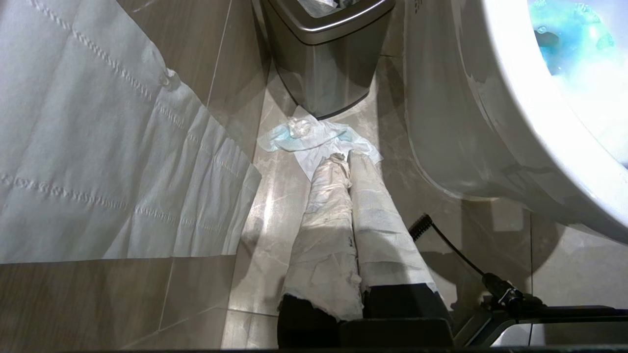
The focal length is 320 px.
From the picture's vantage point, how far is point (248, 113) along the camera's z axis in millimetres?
677

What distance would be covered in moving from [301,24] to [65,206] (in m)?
0.425

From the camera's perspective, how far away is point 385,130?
77.4cm

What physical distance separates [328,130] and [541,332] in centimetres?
53.9

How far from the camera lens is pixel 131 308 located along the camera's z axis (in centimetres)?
33.9

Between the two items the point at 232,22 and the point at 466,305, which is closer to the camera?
the point at 232,22

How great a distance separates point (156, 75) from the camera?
0.561 ft

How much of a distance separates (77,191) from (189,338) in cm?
46.1

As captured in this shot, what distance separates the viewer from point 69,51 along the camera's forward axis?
12.0 cm

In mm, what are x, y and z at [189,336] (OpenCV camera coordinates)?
(-200, 253, 506)

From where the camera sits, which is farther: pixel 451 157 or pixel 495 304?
pixel 451 157

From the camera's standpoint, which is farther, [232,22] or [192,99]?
[232,22]

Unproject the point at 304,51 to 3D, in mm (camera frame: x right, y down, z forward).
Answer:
(-14, -210, 516)

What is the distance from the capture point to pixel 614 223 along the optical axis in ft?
0.881

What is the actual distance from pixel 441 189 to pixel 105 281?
66.9 centimetres

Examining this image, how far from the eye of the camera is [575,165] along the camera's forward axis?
0.267m

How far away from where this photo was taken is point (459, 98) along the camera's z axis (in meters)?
0.461

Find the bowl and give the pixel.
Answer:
(515, 107)

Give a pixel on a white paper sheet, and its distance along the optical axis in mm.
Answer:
(98, 147), 139 mm
